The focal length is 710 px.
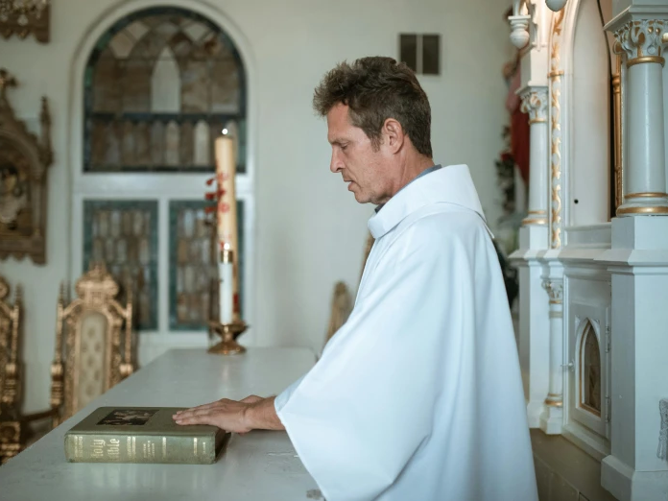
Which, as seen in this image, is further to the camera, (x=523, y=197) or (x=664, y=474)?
(x=523, y=197)

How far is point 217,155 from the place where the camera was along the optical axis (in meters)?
3.30

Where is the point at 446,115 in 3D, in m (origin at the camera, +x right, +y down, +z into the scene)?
(0.90, -1.07, 5.63)

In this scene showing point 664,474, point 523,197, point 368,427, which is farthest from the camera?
point 523,197

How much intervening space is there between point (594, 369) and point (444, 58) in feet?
10.0

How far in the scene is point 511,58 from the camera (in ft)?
18.3

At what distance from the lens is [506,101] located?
5591 mm

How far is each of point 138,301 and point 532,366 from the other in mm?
3194

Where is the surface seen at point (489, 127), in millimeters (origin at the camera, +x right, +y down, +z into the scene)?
(1235, -983, 5637)

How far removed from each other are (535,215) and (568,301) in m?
0.57

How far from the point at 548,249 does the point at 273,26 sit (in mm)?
2959

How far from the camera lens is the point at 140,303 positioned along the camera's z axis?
5.70m

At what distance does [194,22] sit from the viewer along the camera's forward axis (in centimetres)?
577

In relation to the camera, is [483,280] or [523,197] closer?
[483,280]

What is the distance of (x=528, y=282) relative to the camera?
13.2 feet

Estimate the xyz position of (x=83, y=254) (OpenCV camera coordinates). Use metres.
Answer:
(-2.01, 0.03, 5.67)

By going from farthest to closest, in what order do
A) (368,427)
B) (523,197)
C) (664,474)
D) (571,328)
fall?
(523,197), (571,328), (664,474), (368,427)

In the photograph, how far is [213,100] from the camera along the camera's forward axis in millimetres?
5782

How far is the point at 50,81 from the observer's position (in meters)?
5.56

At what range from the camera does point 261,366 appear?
2.97 meters

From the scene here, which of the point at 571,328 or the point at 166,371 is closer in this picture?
the point at 166,371

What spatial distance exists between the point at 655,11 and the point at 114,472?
8.14 feet

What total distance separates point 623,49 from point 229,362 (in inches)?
81.5
